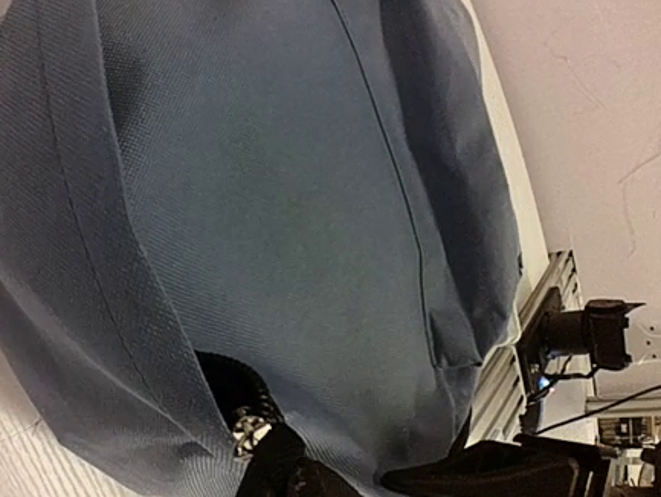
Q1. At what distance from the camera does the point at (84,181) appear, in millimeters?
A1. 112

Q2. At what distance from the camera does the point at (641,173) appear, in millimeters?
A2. 701

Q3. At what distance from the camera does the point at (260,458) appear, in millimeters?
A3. 90

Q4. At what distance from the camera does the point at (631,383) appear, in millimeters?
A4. 825

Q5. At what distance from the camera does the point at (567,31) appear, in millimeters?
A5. 691

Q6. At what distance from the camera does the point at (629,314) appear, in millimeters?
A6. 585

